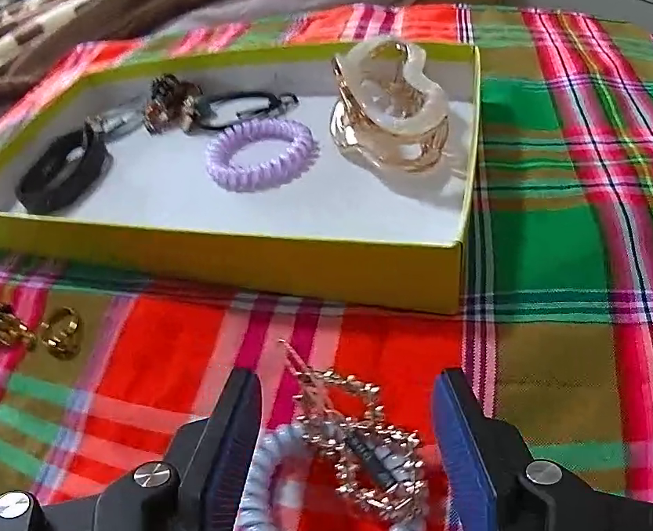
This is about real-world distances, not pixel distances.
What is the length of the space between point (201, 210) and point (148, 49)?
0.860ft

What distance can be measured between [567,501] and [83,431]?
0.502 feet

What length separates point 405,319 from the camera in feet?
0.52

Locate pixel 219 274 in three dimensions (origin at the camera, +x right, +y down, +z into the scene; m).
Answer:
(-0.039, 0.003, 0.175)

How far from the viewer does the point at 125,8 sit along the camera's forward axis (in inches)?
20.70

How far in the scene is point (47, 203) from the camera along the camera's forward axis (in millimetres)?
233

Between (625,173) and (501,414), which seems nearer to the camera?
(501,414)

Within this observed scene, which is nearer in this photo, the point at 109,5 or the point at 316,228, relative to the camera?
the point at 316,228

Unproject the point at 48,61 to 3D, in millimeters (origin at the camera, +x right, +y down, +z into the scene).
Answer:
(-354, -255, 498)

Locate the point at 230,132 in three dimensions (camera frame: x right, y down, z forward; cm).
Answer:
(-5.0, -7.0, 24.4)

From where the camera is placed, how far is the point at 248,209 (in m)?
0.21

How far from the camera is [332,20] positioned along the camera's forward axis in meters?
0.35

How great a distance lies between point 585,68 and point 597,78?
1.2cm

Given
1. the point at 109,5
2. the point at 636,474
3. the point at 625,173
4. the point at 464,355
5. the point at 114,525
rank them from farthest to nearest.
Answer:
1. the point at 109,5
2. the point at 625,173
3. the point at 464,355
4. the point at 636,474
5. the point at 114,525

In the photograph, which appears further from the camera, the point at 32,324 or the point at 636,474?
the point at 32,324

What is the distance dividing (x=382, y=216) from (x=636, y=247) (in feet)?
0.34

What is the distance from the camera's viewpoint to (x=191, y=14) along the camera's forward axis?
1.747ft

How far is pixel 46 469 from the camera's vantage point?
0.14 meters

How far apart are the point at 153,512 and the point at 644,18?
34.72 inches

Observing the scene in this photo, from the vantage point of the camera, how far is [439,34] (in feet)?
1.00

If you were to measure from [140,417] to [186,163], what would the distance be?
0.462 ft

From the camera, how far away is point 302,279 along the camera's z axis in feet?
0.54

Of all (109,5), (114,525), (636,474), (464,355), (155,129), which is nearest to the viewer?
(114,525)
